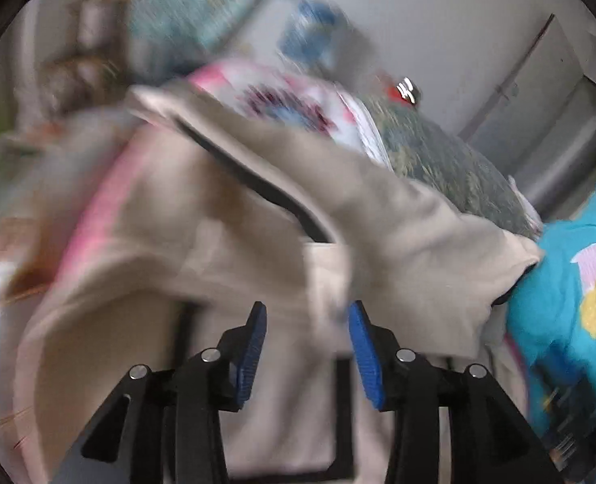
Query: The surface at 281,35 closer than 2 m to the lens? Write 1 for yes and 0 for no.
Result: 1
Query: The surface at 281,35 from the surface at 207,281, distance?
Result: 1.600 m
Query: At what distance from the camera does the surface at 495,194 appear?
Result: 0.344 m.
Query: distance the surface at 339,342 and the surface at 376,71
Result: 1.685 m
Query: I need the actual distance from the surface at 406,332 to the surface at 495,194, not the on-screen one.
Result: Looks like 0.370 m.
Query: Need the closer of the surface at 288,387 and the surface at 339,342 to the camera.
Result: The surface at 288,387 sits closer.
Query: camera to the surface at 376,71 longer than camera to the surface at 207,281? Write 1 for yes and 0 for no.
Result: 1
